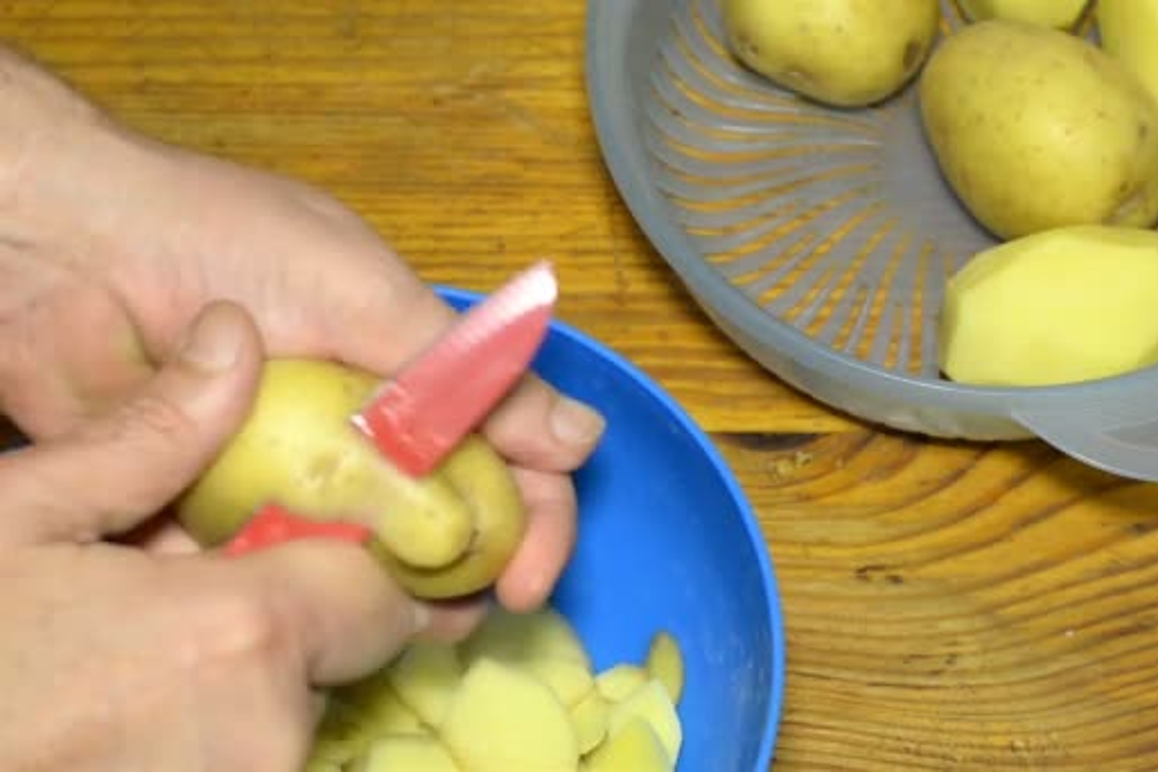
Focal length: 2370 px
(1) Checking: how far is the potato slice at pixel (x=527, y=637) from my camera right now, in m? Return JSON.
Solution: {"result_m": 0.778}
